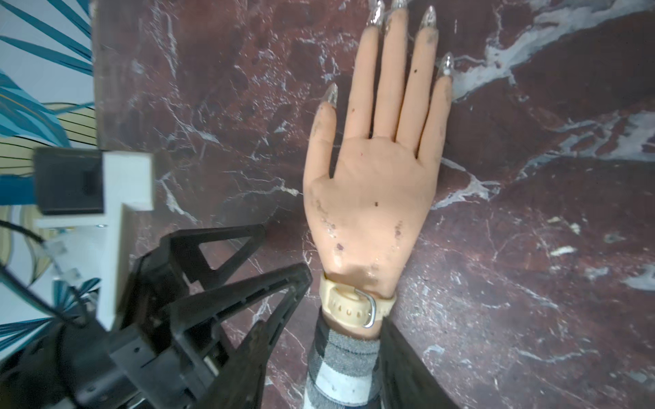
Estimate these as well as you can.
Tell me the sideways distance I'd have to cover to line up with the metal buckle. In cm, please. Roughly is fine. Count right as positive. +3
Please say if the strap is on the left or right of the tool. right
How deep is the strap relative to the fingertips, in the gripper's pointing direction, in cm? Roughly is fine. 4
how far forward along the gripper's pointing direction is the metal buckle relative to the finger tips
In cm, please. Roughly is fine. 4
